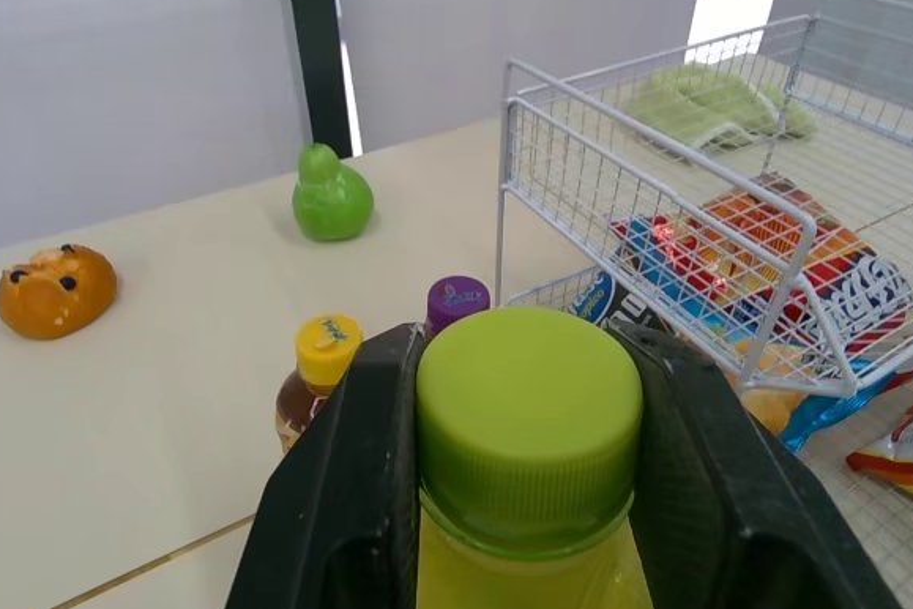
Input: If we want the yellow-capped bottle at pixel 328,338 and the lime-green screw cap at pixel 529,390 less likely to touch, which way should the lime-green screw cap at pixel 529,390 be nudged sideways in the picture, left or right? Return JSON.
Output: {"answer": "right"}
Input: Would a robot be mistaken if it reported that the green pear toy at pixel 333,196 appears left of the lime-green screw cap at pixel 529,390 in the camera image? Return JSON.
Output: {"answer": "no"}
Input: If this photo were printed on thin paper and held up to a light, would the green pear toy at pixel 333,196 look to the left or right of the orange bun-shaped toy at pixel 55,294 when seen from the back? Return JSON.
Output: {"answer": "left"}
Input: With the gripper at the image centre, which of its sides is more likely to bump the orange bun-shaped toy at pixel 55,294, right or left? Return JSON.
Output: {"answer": "left"}
